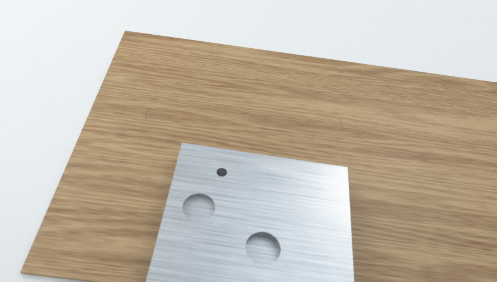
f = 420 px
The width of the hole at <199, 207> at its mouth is 2.0 cm.
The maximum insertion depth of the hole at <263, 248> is 0.5 cm.
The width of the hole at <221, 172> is 0.7 cm.
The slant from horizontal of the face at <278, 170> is 0 deg.
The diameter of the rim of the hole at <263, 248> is 2.1 cm.
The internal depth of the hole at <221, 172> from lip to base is 0.7 cm.
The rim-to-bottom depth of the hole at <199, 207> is 0.4 cm.
